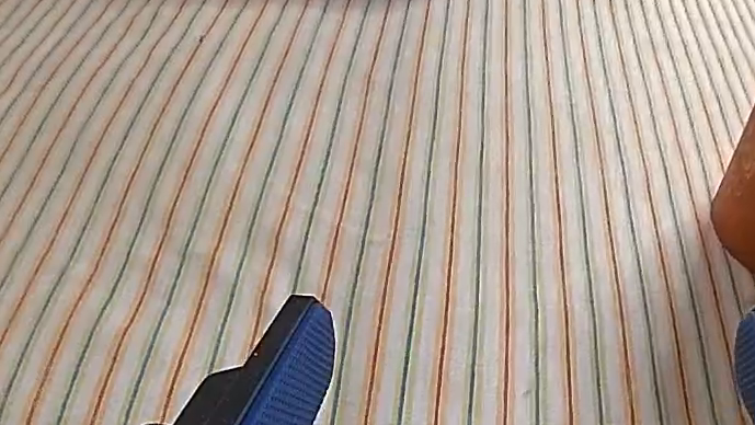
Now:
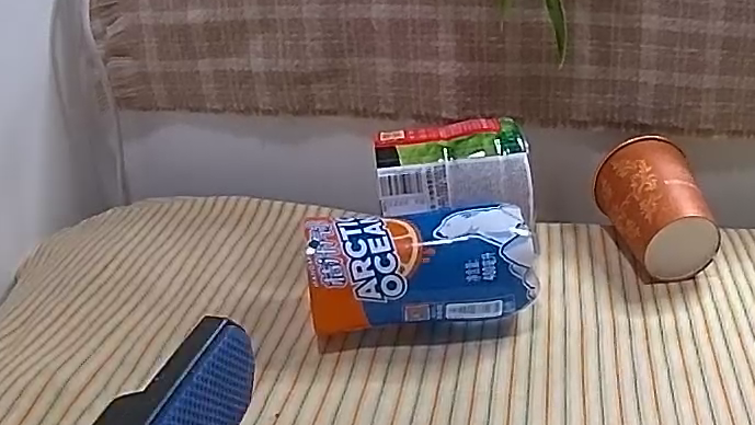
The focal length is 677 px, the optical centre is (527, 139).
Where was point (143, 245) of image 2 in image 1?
out of view
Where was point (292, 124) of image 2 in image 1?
out of view
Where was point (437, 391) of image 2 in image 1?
[385, 22]
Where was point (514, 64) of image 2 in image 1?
out of view
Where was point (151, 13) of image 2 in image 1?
out of view
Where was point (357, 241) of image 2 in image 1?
out of view
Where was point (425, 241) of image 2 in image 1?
out of view
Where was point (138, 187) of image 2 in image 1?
out of view
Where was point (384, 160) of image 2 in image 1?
out of view
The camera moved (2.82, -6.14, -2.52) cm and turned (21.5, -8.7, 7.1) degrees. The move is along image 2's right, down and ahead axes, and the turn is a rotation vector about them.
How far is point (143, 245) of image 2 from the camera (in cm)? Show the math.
Same point in image 1: out of view, so can't triangulate
Depth ≈ 41.2 cm
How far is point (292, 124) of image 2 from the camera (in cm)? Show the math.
Same point in image 1: out of view, so can't triangulate
Depth ≈ 50.1 cm
